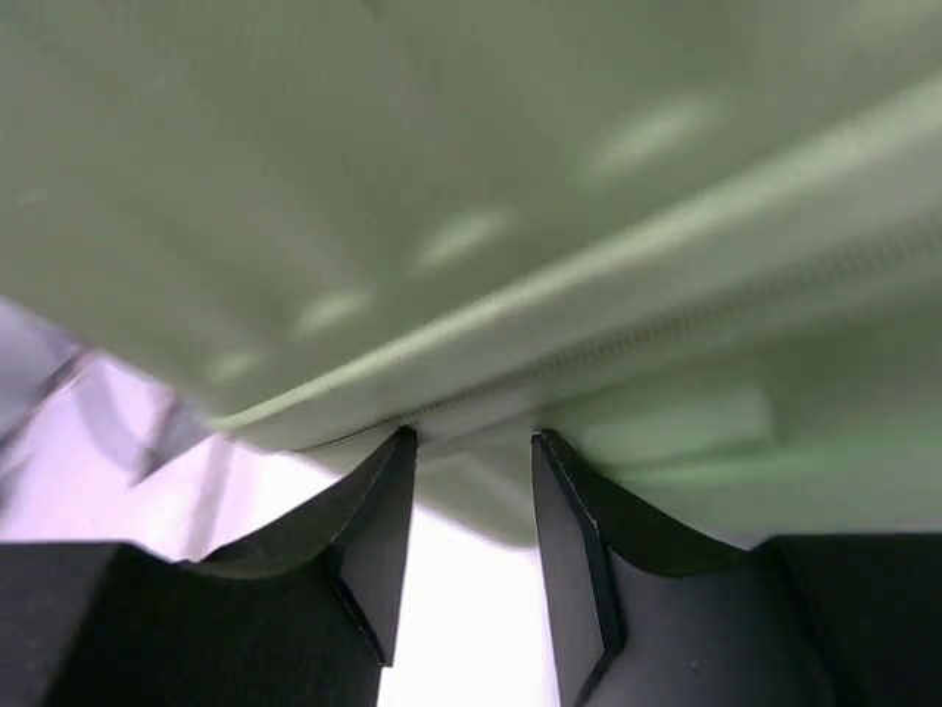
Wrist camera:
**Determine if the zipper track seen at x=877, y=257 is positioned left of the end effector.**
no

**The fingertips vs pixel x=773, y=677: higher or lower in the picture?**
higher

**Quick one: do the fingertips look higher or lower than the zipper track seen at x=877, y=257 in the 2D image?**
lower

